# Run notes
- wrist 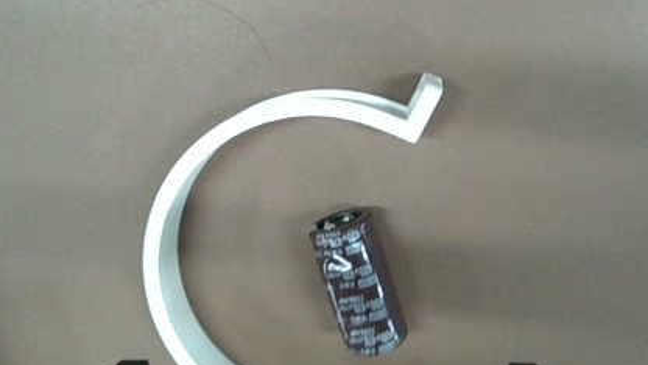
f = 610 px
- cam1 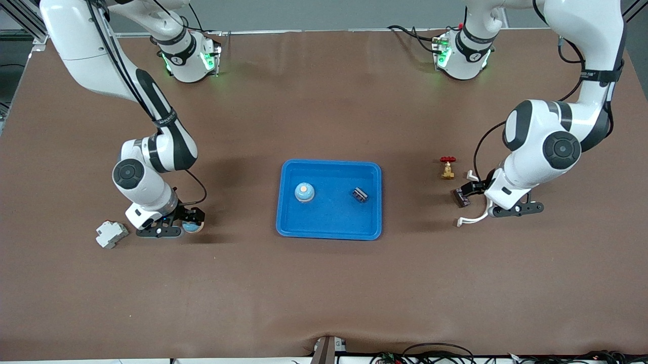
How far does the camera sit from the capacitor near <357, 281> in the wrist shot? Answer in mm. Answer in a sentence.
The capacitor near <357, 281> in the wrist shot appears at a camera distance of 262 mm.

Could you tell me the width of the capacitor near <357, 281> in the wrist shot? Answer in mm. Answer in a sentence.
The real-world width of the capacitor near <357, 281> in the wrist shot is close to 28 mm.

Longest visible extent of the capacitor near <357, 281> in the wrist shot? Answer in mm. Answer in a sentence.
The estimate for the length of the capacitor near <357, 281> in the wrist shot is 66 mm.

